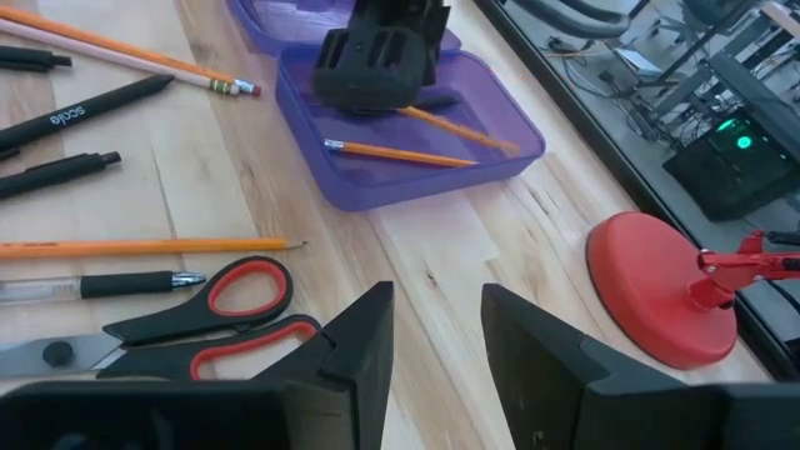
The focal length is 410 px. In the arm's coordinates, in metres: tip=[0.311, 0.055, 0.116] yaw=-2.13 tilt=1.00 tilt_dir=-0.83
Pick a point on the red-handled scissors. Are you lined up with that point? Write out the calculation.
Red-handled scissors: pixel (109, 351)
Spot straight below the gripper: (320, 395)
Gap right in the picture ≈ -0.101 m
Gap up in the picture ≈ 0.009 m
Picture right, in the arm's axes = (cos(yaw), sin(yaw)) = (cos(-2.13), sin(-2.13)) = (-0.531, -0.848)
Picture up, in the arm's axes = (-sin(yaw), cos(yaw)) = (0.848, -0.531)
Move = gap right × picture right + gap up × picture up = -0.101 × (-0.531, -0.848) + 0.009 × (0.848, -0.531) = (0.061, 0.081) m
Target = tip + move = (0.311, 0.055) + (0.061, 0.081) = (0.372, 0.136) m
Distance to move = √(0.061² + 0.081²) = 0.101 m
Lined up (within 0.02 m)? 0.101 ≥ 0.02, so no
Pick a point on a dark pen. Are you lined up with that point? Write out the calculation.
Dark pen: pixel (90, 286)
Spot straight below the gripper: (320, 395)
Gap right in the picture ≈ -0.120 m
Gap up in the picture ≈ 0.038 m
Picture right, in the arm's axes = (cos(yaw), sin(yaw)) = (cos(-2.13), sin(-2.13)) = (-0.531, -0.848)
Picture up, in the arm's axes = (-sin(yaw), cos(yaw)) = (0.848, -0.531)
Move = gap right × picture right + gap up × picture up = -0.120 × (-0.531, -0.848) + 0.038 × (0.848, -0.531) = (0.096, 0.082) m
Target = tip + move = (0.311, 0.055) + (0.096, 0.082) = (0.407, 0.137) m
Distance to move = √(0.096² + 0.082²) = 0.126 m
Lined up (within 0.02 m)? 0.126 ≥ 0.02, so no
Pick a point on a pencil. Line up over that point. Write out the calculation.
Pencil: pixel (251, 88)
Spot straight below the gripper: (320, 395)
Gap right in the picture ≈ -0.079 m
Gap up in the picture ≈ 0.215 m
Picture right, in the arm's axes = (cos(yaw), sin(yaw)) = (cos(-2.13), sin(-2.13)) = (-0.531, -0.848)
Picture up, in the arm's axes = (-sin(yaw), cos(yaw)) = (0.848, -0.531)
Move = gap right × picture right + gap up × picture up = -0.079 × (-0.531, -0.848) + 0.215 × (0.848, -0.531) = (0.224, -0.047) m
Target = tip + move = (0.311, 0.055) + (0.224, -0.047) = (0.535, 0.008) m
Distance to move = √(0.224² + (-0.047)²) = 0.229 m
Already lined up (within 0.02 m)? 0.229 ≥ 0.02, so no
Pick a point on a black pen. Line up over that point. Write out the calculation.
Black pen: pixel (45, 125)
Spot straight below the gripper: (320, 395)
Gap right in the picture ≈ -0.175 m
Gap up in the picture ≈ 0.129 m
Picture right, in the arm's axes = (cos(yaw), sin(yaw)) = (cos(-2.13), sin(-2.13)) = (-0.531, -0.848)
Picture up, in the arm's axes = (-sin(yaw), cos(yaw)) = (0.848, -0.531)
Move = gap right × picture right + gap up × picture up = -0.175 × (-0.531, -0.848) + 0.129 × (0.848, -0.531) = (0.202, 0.080) m
Target = tip + move = (0.311, 0.055) + (0.202, 0.080) = (0.513, 0.135) m
Distance to move = √(0.202² + 0.080²) = 0.217 m
Already lined up (within 0.02 m)? 0.217 ≥ 0.02, so no
